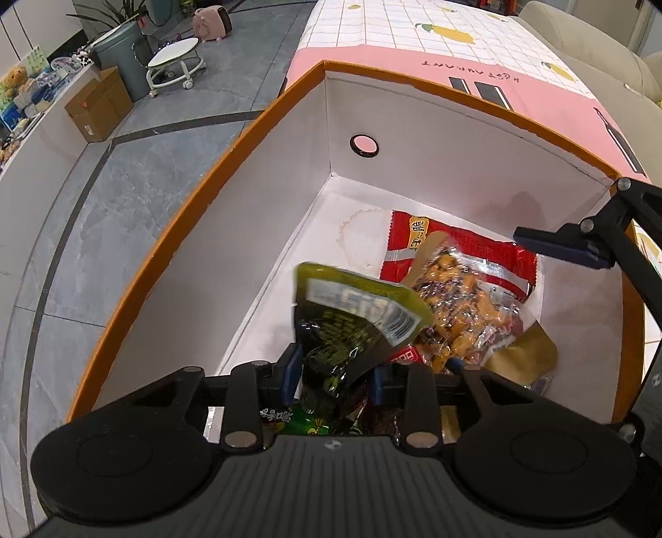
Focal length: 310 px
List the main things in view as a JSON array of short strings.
["black gripper", "open white box with orange-brown rim", "dark green packet", "red packet", "clear packet of round brown pieces", "brown cardboard box", "white stool", "pink bag", "potted plant", "sofa", "pink and white table cover"]
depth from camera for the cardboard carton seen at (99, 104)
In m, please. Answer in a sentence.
The scene depth at the cardboard carton seen at (99, 104) is 0.852 metres.
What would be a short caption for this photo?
Gripper over a box of packets
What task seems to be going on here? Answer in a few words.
Moving packets into or out of a box
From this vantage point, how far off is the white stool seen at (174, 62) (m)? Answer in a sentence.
The depth of the white stool seen at (174, 62) is 0.931 metres.
